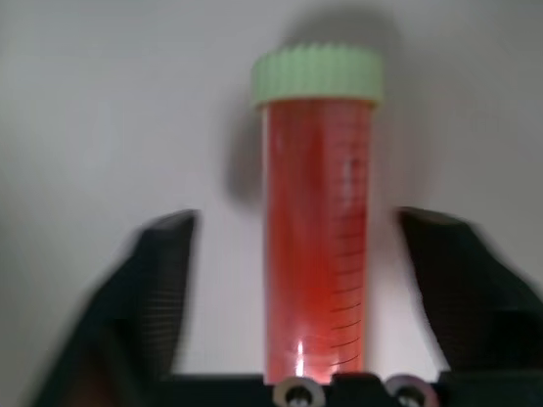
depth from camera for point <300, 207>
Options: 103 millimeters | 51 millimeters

103 millimeters

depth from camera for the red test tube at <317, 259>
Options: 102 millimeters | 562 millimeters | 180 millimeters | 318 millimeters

102 millimeters

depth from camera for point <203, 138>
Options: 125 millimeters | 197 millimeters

125 millimeters

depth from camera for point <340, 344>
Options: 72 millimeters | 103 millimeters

103 millimeters

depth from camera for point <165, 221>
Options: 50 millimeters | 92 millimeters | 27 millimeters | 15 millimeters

92 millimeters

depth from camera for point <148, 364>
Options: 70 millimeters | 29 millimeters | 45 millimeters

70 millimeters

